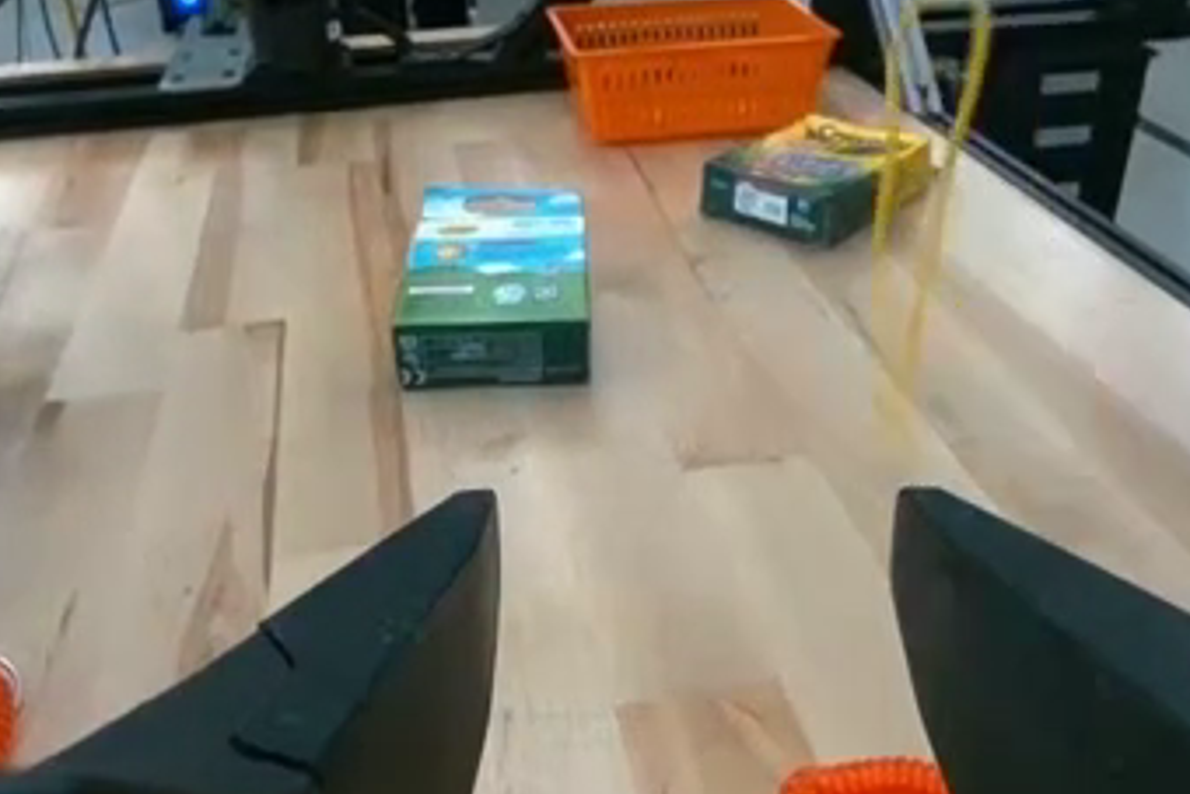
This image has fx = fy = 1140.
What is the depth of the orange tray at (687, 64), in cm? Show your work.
Actual size ≈ 15.0 cm
Edge pixels: (568, 75), (827, 60)
Size in pixels = √((827 - 568)² + (75 - 60)²) = 259 px
Depth = focal length × actual size / size in pixels = 1140 × 15.0 / 259 = 66.0 cm
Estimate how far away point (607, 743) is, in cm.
27.6
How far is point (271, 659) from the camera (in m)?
0.070
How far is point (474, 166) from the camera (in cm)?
62.7
